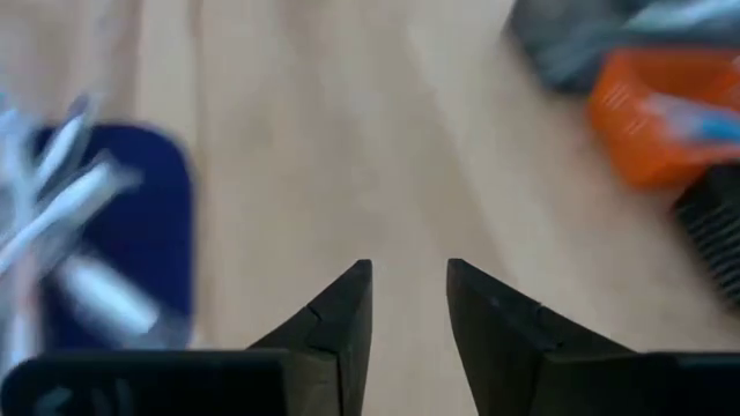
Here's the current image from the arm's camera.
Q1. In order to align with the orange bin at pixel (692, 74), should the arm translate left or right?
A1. right

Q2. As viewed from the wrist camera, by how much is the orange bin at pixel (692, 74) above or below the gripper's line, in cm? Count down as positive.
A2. -5.2

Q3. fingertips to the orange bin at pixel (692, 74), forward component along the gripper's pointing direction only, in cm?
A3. 27.0

